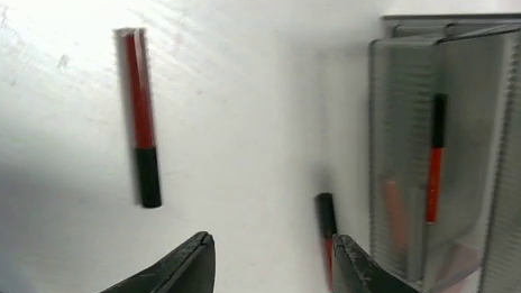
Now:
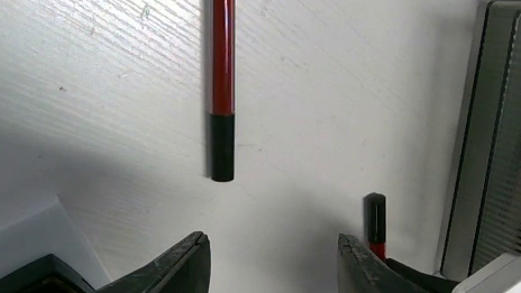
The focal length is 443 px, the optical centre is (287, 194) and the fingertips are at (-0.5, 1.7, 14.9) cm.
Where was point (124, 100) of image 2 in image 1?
[49, 141]
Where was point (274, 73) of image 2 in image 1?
[193, 106]
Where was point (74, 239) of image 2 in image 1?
[11, 272]
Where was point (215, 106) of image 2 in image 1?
[138, 141]
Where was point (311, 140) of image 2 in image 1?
[236, 164]
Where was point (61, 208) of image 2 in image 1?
out of view
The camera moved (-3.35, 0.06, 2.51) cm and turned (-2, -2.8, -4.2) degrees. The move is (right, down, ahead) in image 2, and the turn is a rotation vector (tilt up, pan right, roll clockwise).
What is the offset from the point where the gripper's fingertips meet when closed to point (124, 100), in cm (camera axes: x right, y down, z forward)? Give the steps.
Match in image 1: (49, 141)
Lens distortion: small
With the camera's turn undone = (49, 141) rotated by (2, 2.8, 4.2) degrees = (80, 111)
Parallax in x = 80 − 124 = -44 px
Pixels from centre = 80 − 287 = -207 px
Depth = (focal length × move right − pixels from centre × move ahead) / parallax = (443 × (-3.35) − (-207) × 2.51) / (-44) = (-1484.05 − (-519.57)) / (-44) = -964.48 / (-44) = 21.9 cm
Right of the camera = (x − centre x) × depth / focal length = (124 − 287) × 21.9 / 443 = -8.1 cm
Down from the camera = (y − centre y) × depth / focal length = (100 − 194) × 21.9 / 443 = -4.6 cm
From the fingertips = (right, down, depth) − fingertips = (-8.1, -4.6, 21.9) − (-0.5, 1.7, 14.9) = (-7.6, -6.3, 7.0) cm
Between the fingers? no
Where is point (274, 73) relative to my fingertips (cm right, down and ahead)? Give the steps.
Match in image 1: (193, 106)
Lens distortion: small
With the camera's turn undone = (193, 106) rotated by (2, 2.8, 4.2) degrees = (222, 85)
Parallax in x = 222 − 274 = -52 px
Pixels from centre = 222 − 287 = -65 px
Depth = (focal length × move right − pixels from centre × move ahead) / parallax = (443 × (-3.35) − (-65) × 2.51) / (-52) = (-1484.05 − (-163.15)) / (-52) = -1320.9 / (-52) = 25.4 cm
Right of the camera = (x − centre x) × depth / focal length = (274 − 287) × 25.4 / 443 = -0.7 cm
Down from the camera = (y − centre y) × depth / focal length = (73 − 194) × 25.4 / 443 = -6.9 cm
From the fingertips = (right, down, depth) − fingertips = (-0.7, -6.9, 25.4) − (-0.5, 1.7, 14.9) = (-0.2, -8.6, 10.5) cm
Between the fingers? no
